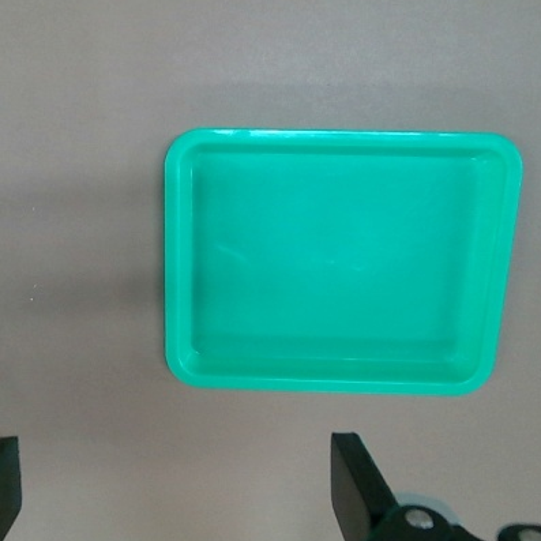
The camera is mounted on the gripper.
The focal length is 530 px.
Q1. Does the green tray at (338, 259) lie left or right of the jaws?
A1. right

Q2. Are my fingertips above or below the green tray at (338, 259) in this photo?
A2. below

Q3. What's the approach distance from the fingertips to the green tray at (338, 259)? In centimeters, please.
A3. 37.8 centimeters

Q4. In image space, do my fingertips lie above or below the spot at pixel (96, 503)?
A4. above

